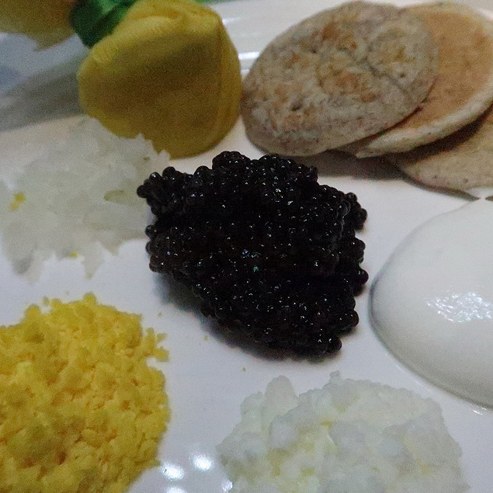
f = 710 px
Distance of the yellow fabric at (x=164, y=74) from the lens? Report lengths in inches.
7.0 in
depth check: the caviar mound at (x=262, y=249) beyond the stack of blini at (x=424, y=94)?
no
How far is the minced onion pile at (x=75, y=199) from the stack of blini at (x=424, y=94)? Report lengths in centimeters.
8.8 cm
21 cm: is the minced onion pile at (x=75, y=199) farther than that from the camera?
no
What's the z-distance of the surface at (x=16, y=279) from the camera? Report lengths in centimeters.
16.4 cm
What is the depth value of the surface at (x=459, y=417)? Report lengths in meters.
0.139 m
